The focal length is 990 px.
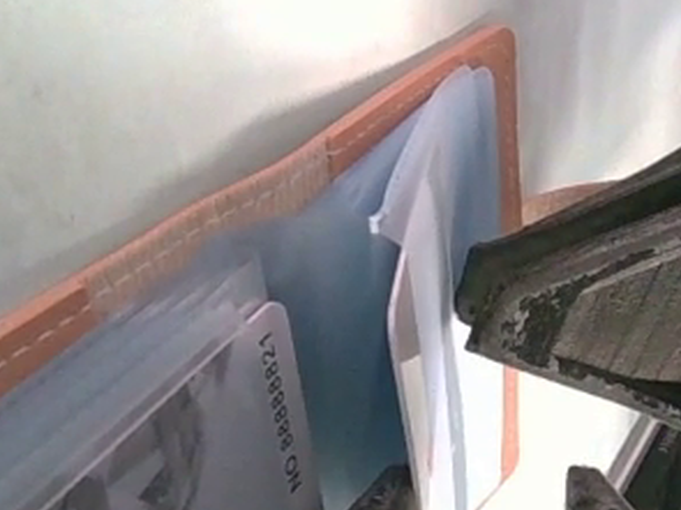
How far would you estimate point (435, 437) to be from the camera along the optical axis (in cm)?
16.7

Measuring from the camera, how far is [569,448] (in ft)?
0.937

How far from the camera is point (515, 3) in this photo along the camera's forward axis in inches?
7.37

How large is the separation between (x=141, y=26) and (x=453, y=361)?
8.8cm

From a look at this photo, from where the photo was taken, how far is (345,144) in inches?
5.75

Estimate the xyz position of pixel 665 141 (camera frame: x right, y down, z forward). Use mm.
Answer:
(99, -34, 294)

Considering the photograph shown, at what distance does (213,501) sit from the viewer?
0.118m

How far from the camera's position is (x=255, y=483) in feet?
0.410

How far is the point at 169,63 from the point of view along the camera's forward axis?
117mm

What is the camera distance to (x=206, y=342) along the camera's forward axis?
0.114 metres

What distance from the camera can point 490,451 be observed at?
8.44 inches

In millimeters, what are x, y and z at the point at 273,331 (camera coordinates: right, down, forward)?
(-8, 10, 124)

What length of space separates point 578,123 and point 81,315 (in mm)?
148

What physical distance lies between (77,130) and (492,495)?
0.501 feet

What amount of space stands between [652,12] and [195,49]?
0.557 feet

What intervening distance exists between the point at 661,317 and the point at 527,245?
0.085ft

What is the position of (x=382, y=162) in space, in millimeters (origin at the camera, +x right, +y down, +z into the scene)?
(7, -13, 150)
